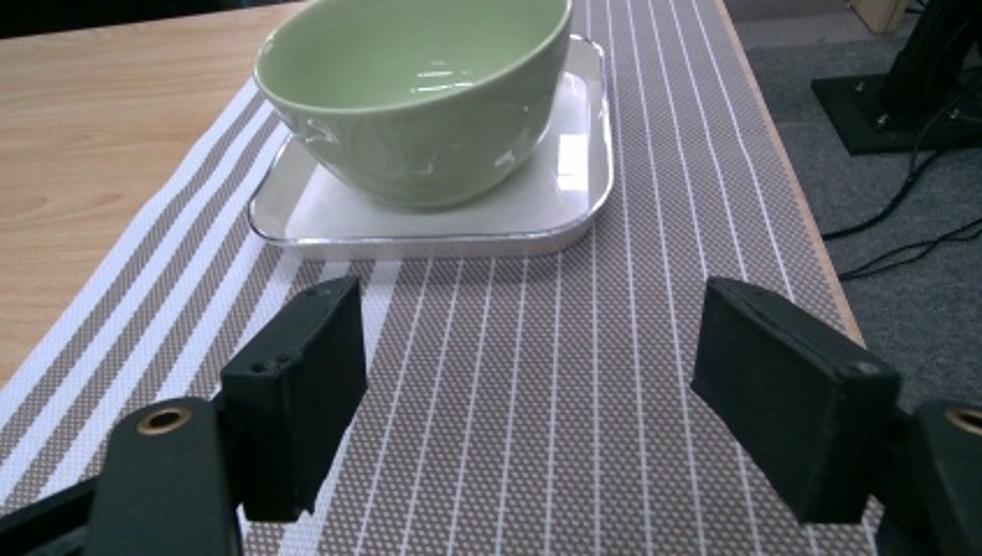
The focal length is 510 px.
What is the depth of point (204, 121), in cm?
31.3
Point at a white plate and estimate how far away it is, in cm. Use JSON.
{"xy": [316, 216], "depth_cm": 22.9}
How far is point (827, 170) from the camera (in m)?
1.12
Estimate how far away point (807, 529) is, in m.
0.12
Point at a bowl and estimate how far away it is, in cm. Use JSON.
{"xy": [406, 84], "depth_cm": 24.7}
